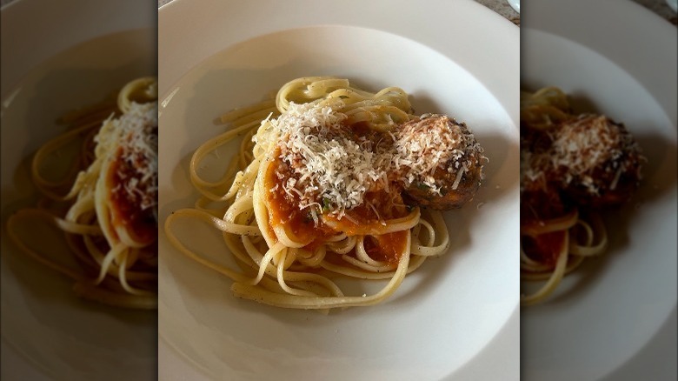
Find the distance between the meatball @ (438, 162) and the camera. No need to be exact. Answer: About 0.39 m
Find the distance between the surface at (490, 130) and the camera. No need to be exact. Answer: About 0.41 m
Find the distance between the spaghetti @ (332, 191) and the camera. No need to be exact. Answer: About 0.38 m
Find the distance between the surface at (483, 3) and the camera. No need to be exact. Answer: About 0.43 m
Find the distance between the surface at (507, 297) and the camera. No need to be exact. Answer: About 0.38 m
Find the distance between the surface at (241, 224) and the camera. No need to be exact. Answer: About 0.41 m
